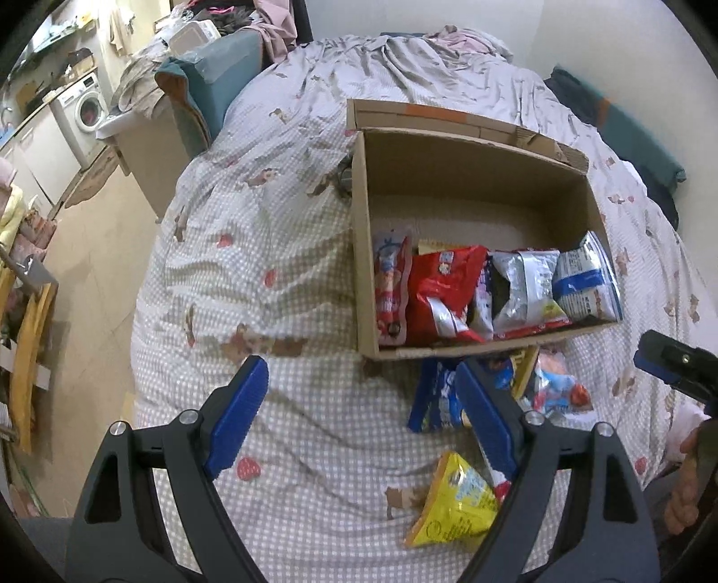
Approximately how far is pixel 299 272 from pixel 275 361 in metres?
0.097

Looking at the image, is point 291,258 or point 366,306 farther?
point 291,258

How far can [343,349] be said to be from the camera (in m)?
0.253

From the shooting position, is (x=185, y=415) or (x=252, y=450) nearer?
(x=185, y=415)

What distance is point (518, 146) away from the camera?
36.8cm

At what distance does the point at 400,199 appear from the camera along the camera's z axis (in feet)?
1.012

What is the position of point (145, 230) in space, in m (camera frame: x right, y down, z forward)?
(-0.972, -0.257, 0.947)

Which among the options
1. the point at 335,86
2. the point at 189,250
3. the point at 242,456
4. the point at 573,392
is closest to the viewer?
the point at 573,392

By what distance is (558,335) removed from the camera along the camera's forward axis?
0.197 m

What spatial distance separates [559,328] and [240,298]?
1.123 feet

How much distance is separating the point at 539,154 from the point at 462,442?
402mm

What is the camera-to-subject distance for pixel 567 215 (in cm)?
28.2

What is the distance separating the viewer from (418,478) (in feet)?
0.650

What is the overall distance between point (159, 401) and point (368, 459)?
208 millimetres

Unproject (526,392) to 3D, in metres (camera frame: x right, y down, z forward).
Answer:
(0.126, 0.080, 0.173)

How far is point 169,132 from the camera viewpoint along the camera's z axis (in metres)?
0.488

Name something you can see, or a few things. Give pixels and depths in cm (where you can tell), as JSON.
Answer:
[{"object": "yellow bag", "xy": [455, 507], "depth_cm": 15.2}, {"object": "teal cushion", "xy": [210, 76], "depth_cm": 29.8}, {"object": "floor", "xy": [94, 269]}, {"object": "open cardboard box", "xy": [363, 251]}, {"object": "silver bag", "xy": [522, 287], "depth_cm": 23.4}, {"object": "red bag", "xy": [442, 292], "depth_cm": 22.6}]

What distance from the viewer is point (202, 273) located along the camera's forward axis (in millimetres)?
294
